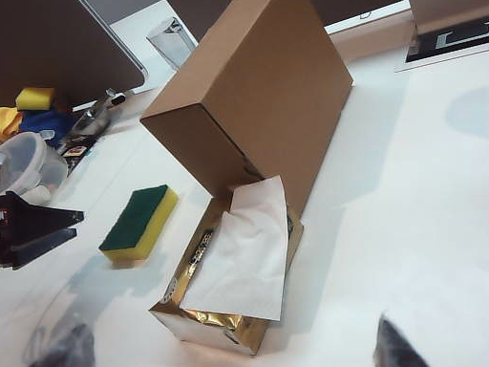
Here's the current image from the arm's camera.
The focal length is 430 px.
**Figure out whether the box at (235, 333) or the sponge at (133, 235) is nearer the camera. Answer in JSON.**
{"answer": "box"}

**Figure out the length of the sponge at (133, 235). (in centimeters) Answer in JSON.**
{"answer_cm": 11.7}

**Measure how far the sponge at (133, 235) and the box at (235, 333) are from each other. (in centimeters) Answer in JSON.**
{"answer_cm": 26.4}

